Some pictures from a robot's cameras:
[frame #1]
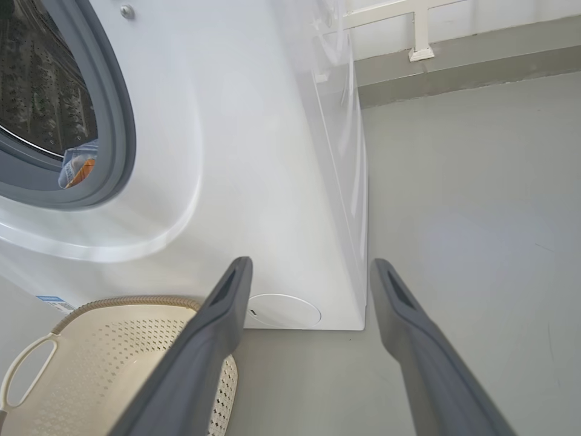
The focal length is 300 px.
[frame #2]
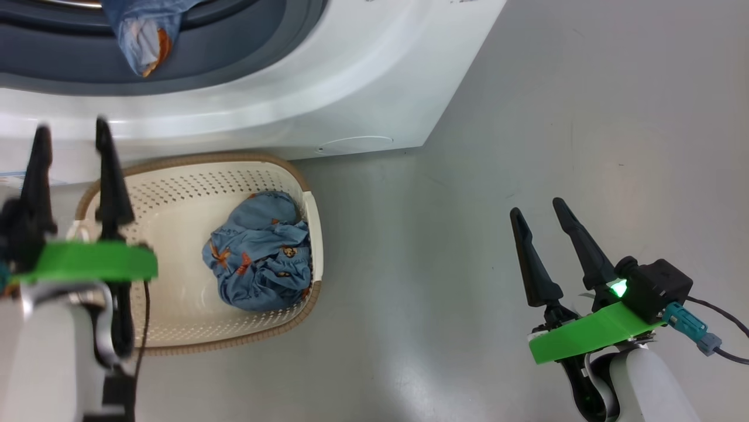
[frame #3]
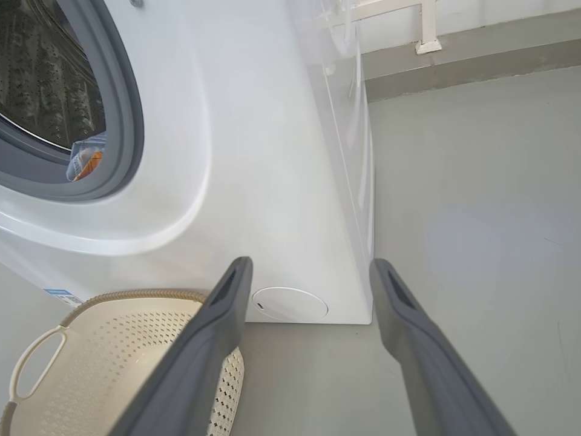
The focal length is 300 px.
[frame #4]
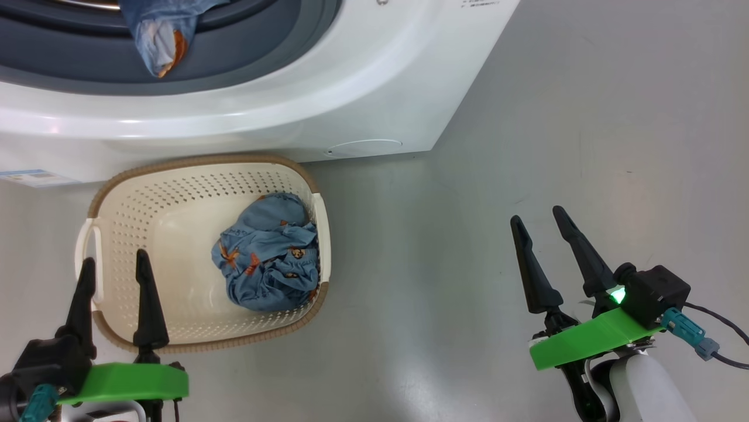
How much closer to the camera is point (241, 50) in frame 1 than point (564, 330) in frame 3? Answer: 17.1 cm
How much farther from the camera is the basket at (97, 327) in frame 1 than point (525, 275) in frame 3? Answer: 7.8 cm
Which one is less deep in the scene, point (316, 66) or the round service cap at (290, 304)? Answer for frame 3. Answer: Point (316, 66)
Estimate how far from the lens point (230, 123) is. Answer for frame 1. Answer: ~21.1 cm
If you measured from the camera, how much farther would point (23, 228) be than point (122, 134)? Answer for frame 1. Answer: ~14.5 cm
